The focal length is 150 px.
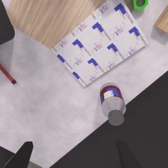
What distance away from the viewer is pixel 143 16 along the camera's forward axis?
1.007ft

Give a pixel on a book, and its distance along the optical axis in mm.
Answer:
[100,41], 322 mm

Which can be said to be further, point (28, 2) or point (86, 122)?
point (86, 122)

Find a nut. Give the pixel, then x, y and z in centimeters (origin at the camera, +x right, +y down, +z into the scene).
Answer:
[141,7], at (10.7, -14.3, 28.6)

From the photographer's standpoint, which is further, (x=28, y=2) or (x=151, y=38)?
(x=151, y=38)

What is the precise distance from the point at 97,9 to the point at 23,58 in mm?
198

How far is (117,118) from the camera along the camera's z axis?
0.294 m

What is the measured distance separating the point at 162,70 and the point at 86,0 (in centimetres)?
23.1

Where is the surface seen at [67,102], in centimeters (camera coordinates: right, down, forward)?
(-4.6, 4.9, 41.1)

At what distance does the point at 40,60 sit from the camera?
0.357m

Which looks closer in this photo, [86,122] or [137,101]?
[86,122]

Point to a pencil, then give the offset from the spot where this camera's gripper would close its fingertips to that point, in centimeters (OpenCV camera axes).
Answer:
(1, 68), offset (-18.9, -8.8, 22.9)

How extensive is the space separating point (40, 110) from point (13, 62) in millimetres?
149

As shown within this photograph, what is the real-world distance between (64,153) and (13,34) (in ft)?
1.310

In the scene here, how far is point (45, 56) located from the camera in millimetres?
352

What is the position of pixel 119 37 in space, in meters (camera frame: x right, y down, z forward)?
(0.074, -0.097, 0.317)

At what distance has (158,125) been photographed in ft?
4.060

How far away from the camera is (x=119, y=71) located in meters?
0.365

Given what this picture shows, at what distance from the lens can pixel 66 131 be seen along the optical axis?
463mm

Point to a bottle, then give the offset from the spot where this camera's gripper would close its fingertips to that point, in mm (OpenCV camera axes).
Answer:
[112, 103], offset (67, -11, 178)

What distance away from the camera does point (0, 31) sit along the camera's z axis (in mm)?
276
